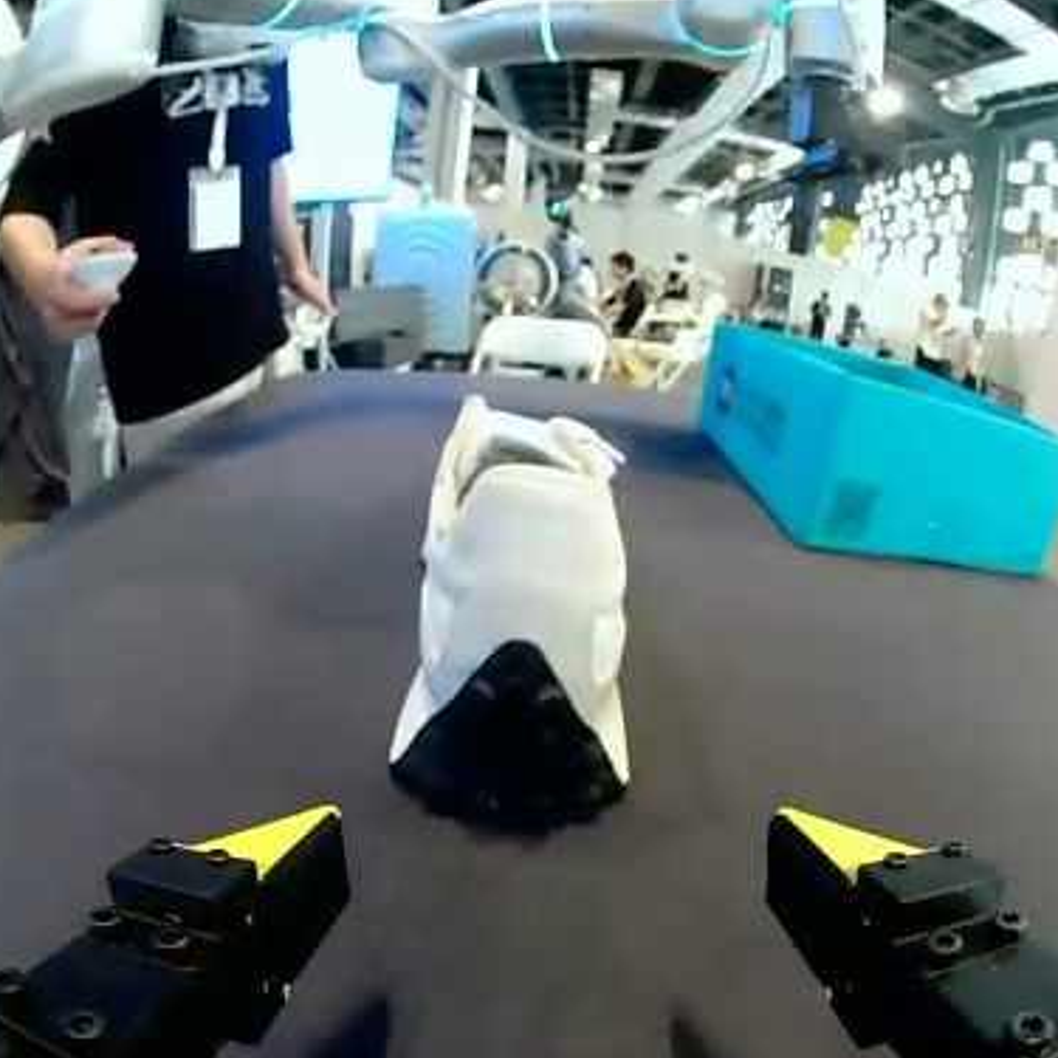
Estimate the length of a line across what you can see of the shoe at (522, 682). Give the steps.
True size ≈ 16.3 cm
Edges: (499, 827), (565, 417)
Apparent size = √((565 − 499)² + (827 − 417)²) = 415 px
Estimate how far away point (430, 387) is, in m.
0.805
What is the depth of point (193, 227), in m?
0.589
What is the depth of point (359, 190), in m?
1.468
